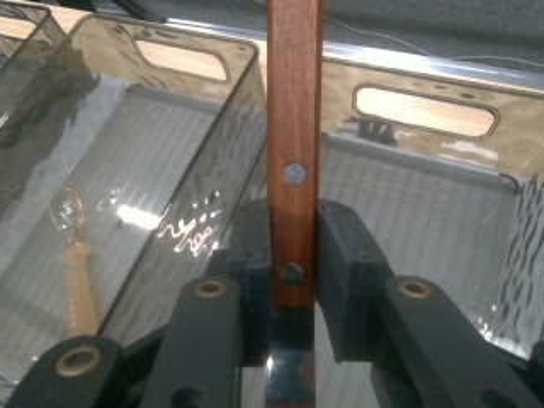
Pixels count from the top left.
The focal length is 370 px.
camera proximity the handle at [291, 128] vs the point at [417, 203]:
handle at [291, 128]
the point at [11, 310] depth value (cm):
26.7
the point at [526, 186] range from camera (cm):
23.7
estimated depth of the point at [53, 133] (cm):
29.2
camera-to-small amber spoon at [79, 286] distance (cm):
25.8
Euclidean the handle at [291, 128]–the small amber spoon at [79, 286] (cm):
23.8
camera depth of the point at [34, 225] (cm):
29.4
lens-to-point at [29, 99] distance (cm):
26.2
